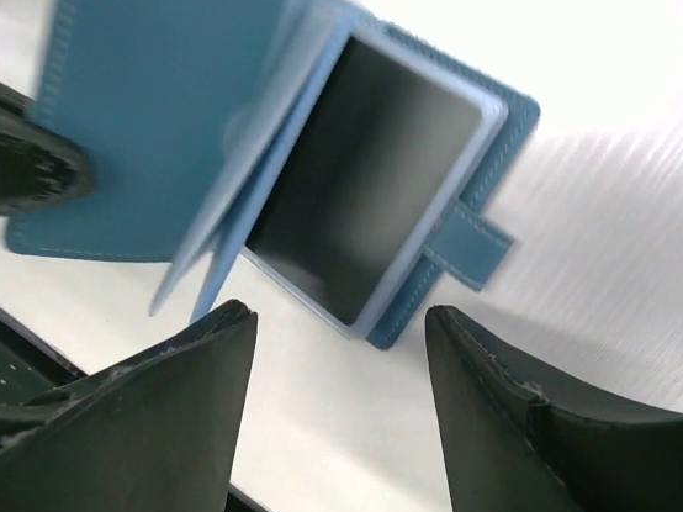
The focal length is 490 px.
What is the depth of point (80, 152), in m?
0.133
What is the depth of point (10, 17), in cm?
22.0
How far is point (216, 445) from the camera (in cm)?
10.7
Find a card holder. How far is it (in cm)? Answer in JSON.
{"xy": [302, 138], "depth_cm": 17.4}
